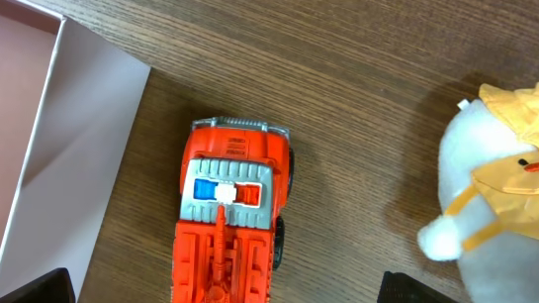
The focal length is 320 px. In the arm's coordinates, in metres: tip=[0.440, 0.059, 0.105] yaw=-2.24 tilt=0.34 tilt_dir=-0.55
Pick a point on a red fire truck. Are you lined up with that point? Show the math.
Red fire truck: at (228, 228)
Spot straight below the gripper: (239, 235)
Offset right in the image ≈ -0.004 m
Offset up in the image ≈ 0.003 m
Image right, in the arm's axes = (cos(yaw), sin(yaw)) = (cos(-2.24), sin(-2.24)) = (-0.620, -0.784)
Image up, in the arm's axes = (-sin(yaw), cos(yaw)) = (0.784, -0.620)
Move = offset right × image right + offset up × image up = -0.004 × (-0.620, -0.784) + 0.003 × (0.784, -0.620) = (0.005, 0.001) m
Goal = tip + move = (0.440, 0.059) + (0.005, 0.001) = (0.445, 0.060) m
Distance to move = √(0.005² + 0.001²) = 0.005 m
Lined up (within 0.02 m)? 0.005 < 0.02, so yes
